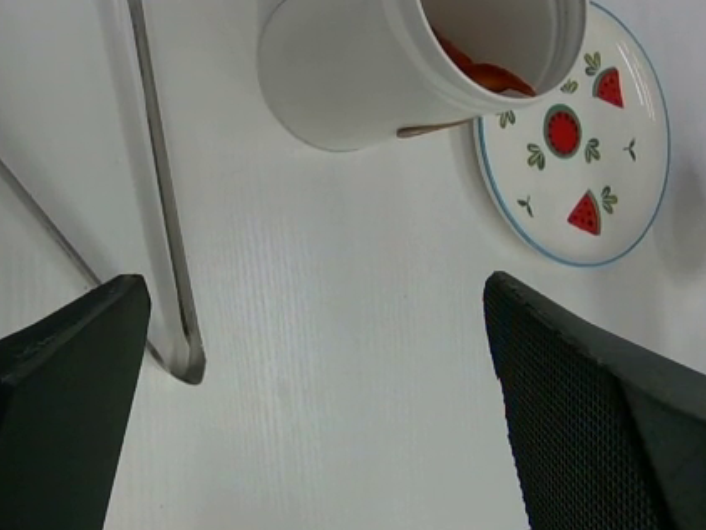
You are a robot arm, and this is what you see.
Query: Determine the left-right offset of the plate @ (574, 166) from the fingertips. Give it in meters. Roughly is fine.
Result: 0.20 m to the right
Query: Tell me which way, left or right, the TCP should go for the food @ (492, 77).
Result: right
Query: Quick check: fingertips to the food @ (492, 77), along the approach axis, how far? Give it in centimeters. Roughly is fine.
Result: about 15 cm
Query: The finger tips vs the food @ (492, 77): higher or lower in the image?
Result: lower
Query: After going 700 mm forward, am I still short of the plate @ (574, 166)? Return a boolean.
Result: false
